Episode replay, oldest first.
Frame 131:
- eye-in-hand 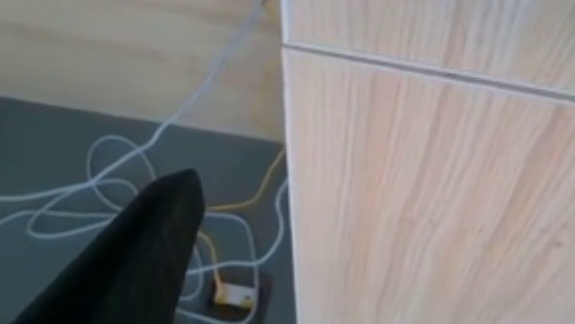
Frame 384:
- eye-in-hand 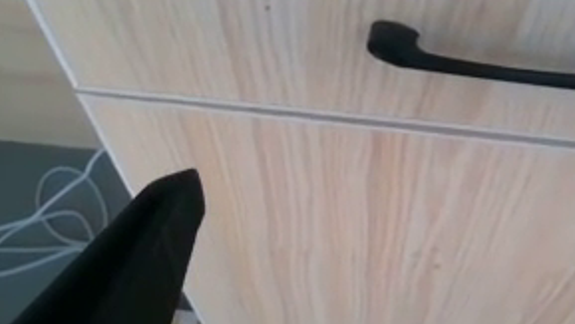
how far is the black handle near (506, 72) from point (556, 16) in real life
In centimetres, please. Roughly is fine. 3 centimeters
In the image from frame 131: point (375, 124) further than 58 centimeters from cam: no
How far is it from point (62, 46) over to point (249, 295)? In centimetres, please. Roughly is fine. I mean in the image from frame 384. 28 centimeters
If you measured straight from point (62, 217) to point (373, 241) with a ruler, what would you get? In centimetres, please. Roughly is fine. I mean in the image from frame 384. 82 centimeters
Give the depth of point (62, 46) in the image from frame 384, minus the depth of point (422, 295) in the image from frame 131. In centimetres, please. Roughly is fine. -25 centimeters
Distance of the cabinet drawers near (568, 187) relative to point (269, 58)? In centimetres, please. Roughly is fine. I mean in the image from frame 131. 68 centimeters
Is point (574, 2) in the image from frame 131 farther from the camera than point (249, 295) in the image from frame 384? no
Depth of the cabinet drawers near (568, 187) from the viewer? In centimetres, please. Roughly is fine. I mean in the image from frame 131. 41 centimeters
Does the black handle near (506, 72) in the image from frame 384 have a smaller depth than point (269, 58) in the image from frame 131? yes
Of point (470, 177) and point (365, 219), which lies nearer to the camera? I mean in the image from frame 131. point (470, 177)
